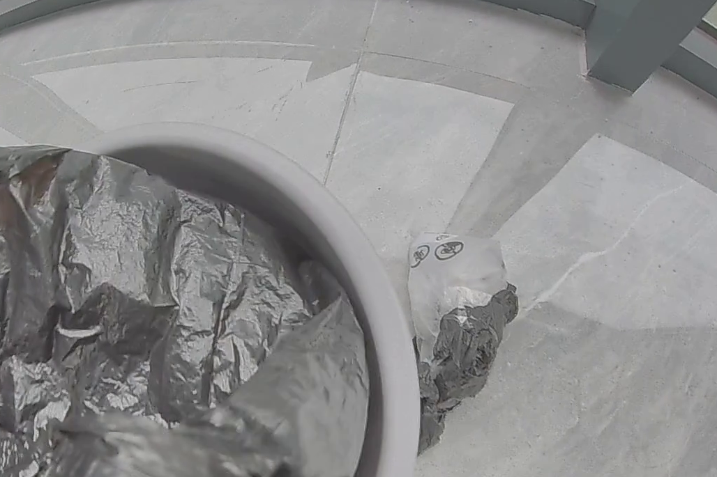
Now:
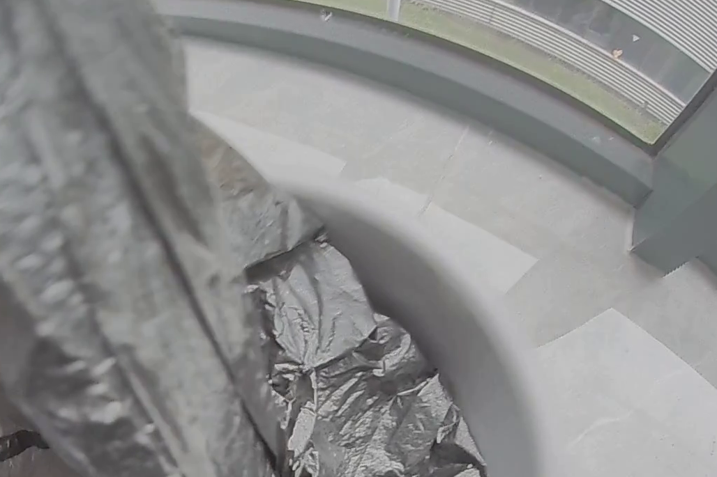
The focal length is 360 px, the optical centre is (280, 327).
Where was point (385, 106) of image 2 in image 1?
[291, 0]
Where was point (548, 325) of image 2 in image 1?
[507, 171]
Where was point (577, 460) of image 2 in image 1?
[565, 302]
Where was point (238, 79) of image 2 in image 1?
[145, 26]
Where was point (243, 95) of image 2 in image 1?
[154, 39]
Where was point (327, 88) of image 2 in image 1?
[231, 2]
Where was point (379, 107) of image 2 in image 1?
[286, 3]
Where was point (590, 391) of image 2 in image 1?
[567, 229]
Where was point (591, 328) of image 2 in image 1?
[556, 163]
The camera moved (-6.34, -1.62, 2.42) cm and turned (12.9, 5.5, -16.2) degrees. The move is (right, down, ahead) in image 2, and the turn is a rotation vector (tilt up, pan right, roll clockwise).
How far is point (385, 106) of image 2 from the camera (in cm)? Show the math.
Match in image 1: (291, 0)
Lens distortion: too large to triangulate
Depth by eye ≈ 44.5 cm
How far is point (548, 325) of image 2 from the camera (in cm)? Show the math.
Match in image 1: (507, 171)
Lens distortion: too large to triangulate
Depth by eye ≈ 33.6 cm
